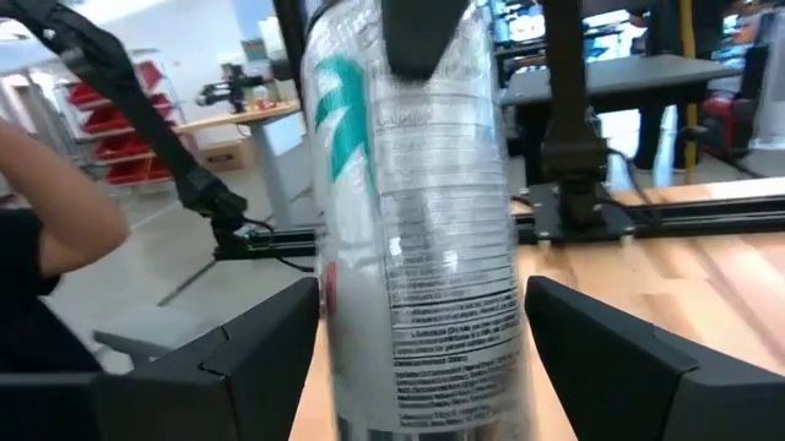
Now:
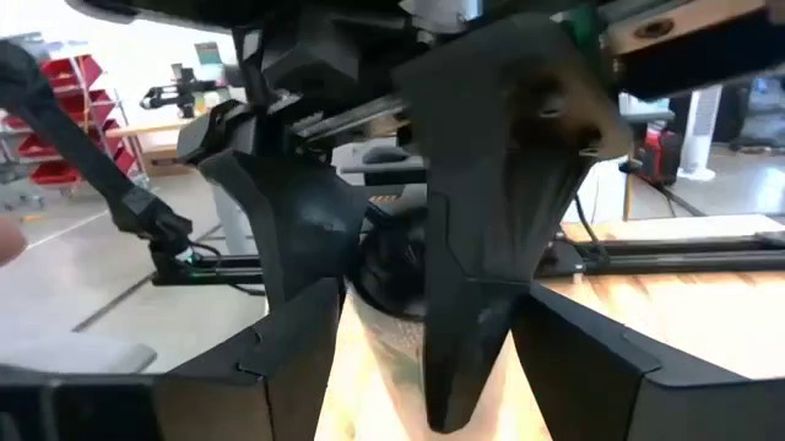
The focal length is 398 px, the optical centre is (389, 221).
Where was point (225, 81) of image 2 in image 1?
[271, 75]
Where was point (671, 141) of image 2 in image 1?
[744, 109]
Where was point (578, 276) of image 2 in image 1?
[627, 239]
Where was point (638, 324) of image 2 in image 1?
[693, 282]
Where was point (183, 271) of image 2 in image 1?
[241, 246]
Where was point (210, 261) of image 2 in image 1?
[264, 237]
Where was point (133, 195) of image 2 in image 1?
[196, 173]
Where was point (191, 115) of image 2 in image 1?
[243, 110]
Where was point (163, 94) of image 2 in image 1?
[216, 91]
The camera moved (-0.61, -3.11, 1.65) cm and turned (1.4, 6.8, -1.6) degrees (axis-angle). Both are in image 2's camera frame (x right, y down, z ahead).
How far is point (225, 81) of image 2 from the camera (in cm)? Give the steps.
Same point in image 1: (271, 75)
Lens distortion: small
Corrected for the turn = (271, 75) rotated by (-1.4, -6.8, 1.6) degrees = (223, 76)
Parallax in y = 76 − 81 = -5 px, too small to triangulate
Estimated depth ≈ 221.4 cm
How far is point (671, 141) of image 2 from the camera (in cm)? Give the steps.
Same point in image 1: (744, 109)
Lens distortion: small
Corrected for the turn = (744, 109) rotated by (-1.4, -6.8, 1.6) degrees = (668, 137)
Parallax in y = 137 − 141 = -4 px, too small to triangulate
Estimated depth ≈ 295.6 cm
